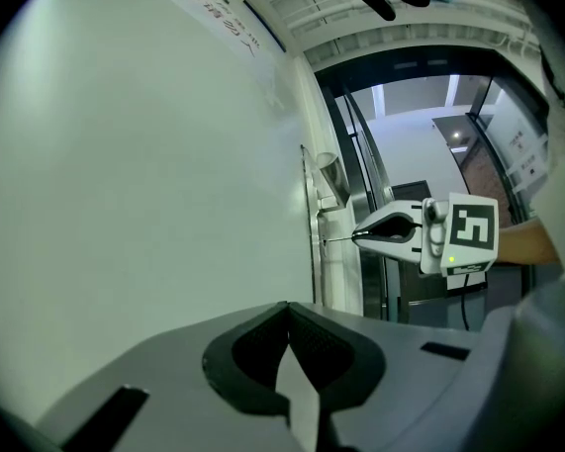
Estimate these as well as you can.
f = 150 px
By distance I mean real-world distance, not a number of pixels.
<question>Distance of point (339, 172) relative to point (329, 202)?</question>
<answer>About 9.2 cm apart.</answer>
<question>Do you think point (191, 207) or point (368, 300) is closer to the camera?</question>
<answer>Point (191, 207), I think.</answer>
<question>i need the depth for point (175, 288)</question>
<answer>Roughly 6.7 cm.</answer>
<question>Judging from the image, how far is point (175, 288) from point (368, 300)?</question>
<answer>Roughly 61.1 cm.</answer>
<question>Point (191, 207) is how far from point (161, 142)?</question>
<answer>Looks like 4.4 cm.</answer>
<question>does point (329, 202) sit further than 56 cm away from the lens
Answer yes or no.</question>
<answer>No</answer>
<question>Which one is less deep in the scene, point (161, 142) or point (339, 172)?</question>
<answer>Point (161, 142) is nearer the lens.</answer>
